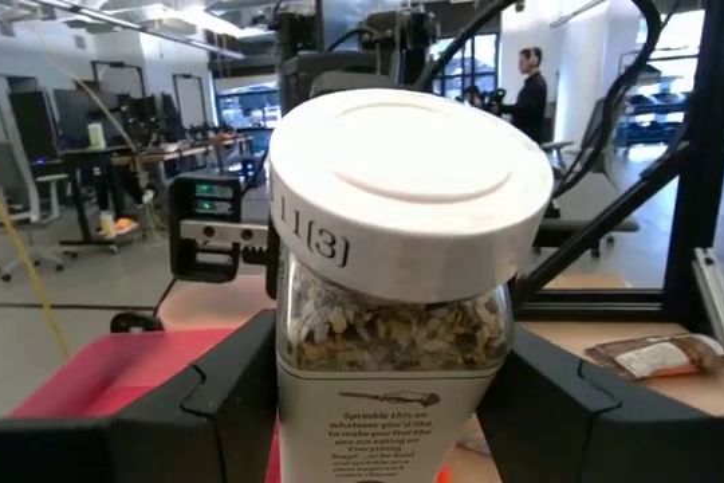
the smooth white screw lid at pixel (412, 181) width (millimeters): 43
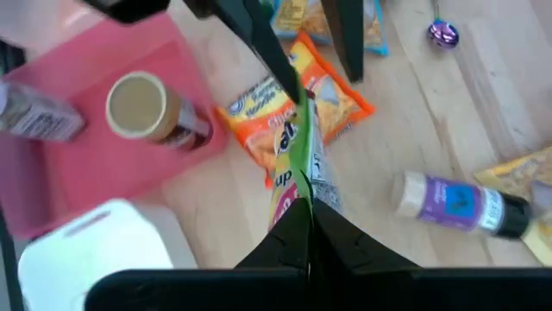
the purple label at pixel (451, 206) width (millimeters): 49
